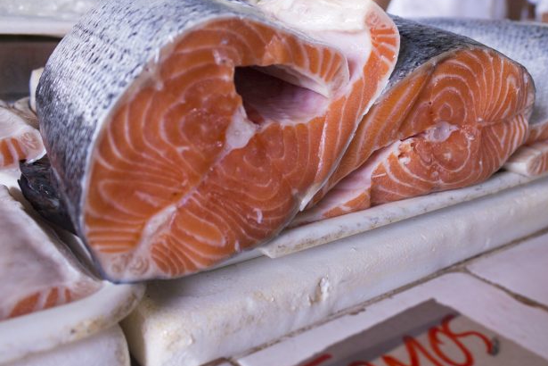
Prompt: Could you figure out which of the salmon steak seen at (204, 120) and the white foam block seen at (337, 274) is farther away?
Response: white foam block

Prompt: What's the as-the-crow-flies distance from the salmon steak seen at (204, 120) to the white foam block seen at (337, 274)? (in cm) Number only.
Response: 14.4

